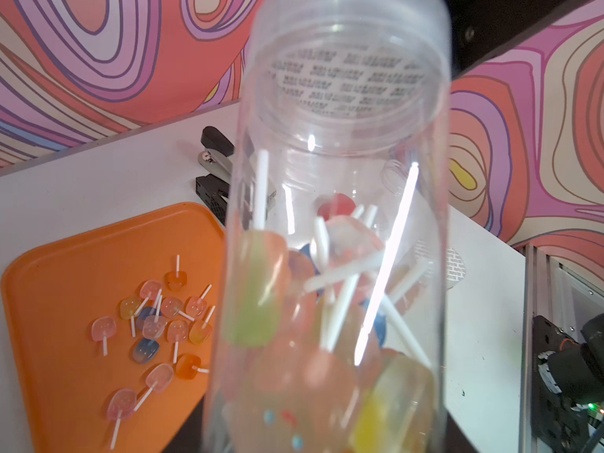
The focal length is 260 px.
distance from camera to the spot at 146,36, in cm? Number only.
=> 43.5
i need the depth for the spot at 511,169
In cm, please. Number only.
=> 56.3
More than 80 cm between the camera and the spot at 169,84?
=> No
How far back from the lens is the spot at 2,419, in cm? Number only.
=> 22.1
